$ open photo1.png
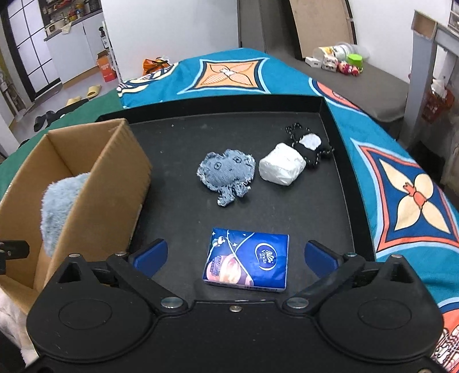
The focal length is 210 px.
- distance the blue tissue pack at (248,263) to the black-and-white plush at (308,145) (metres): 0.160
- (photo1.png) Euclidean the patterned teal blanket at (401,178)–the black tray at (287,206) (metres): 0.179
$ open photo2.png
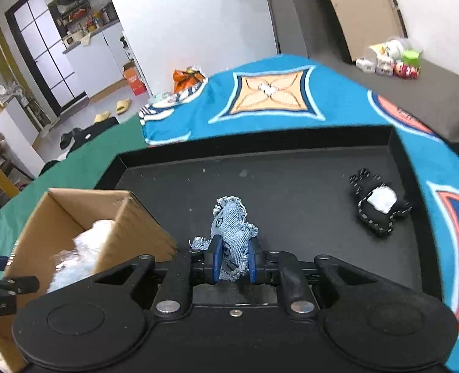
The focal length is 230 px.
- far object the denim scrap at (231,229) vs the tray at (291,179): tray
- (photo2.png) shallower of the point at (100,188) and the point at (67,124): point at (100,188)
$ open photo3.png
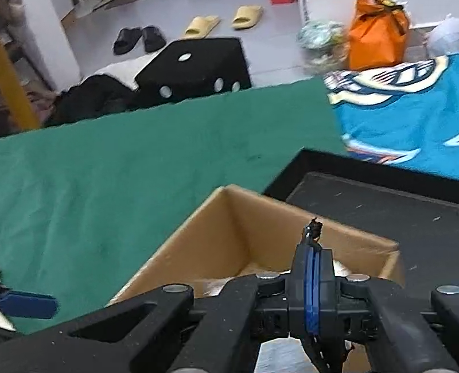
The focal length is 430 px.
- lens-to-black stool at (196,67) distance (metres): 1.216
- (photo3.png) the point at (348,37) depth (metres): 1.312
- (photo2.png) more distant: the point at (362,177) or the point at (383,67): point at (383,67)
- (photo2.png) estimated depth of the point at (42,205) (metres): 0.195
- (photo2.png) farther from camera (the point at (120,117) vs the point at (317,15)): point at (120,117)
